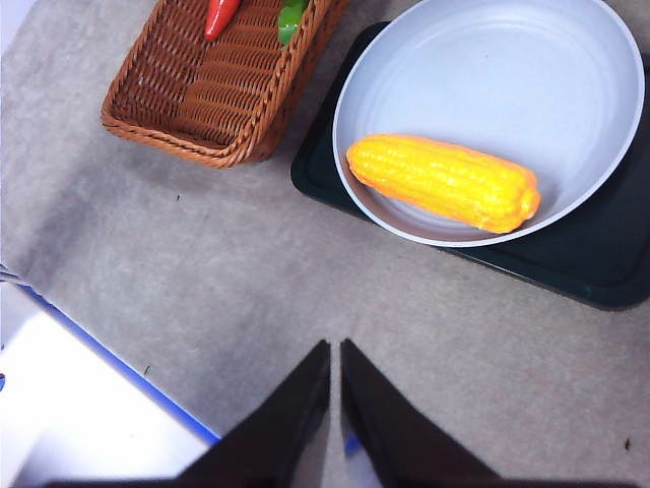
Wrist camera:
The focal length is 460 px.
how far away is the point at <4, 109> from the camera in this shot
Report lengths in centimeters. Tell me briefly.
From the viewpoint of this photo, the point at <4, 109> is 61.5 cm away.
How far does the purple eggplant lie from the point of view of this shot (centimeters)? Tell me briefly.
I don't see a purple eggplant.
